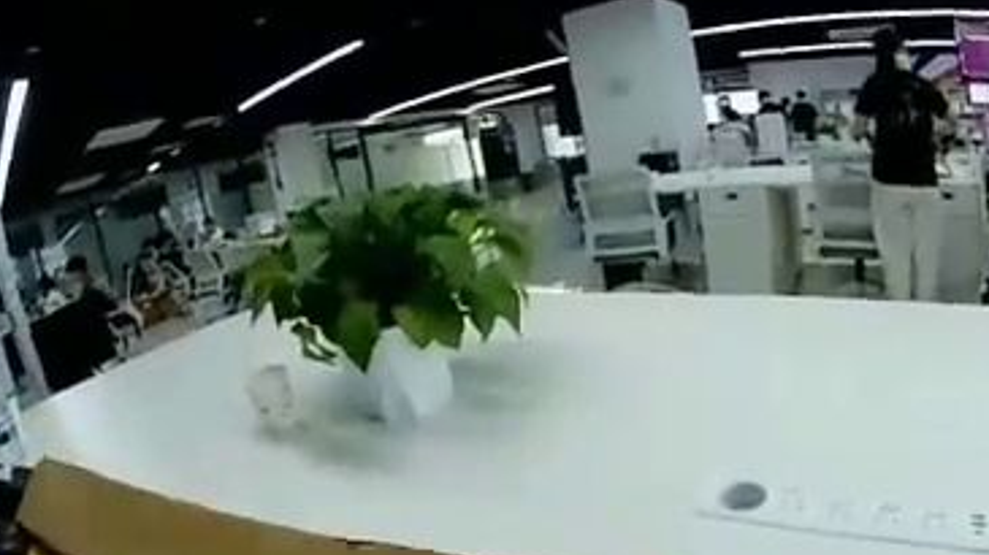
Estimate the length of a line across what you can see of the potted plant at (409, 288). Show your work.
Physical span ≈ 24.4 cm
Edges: (308, 206), (465, 334)
Span in pixels = √((465 − 308)² + (334 − 206)²) = 203 px
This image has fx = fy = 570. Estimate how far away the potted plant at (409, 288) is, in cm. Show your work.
Distance = focal length × physical span / span in pixels = 570 × 24.4 / 203 = 68.5 cm
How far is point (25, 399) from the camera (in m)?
1.495
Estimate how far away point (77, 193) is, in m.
4.687
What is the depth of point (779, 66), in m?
5.366
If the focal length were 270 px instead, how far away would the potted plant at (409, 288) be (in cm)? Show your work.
Distance = focal length × physical span / span in pixels = 270 × 24.4 / 203 = 32.5 cm
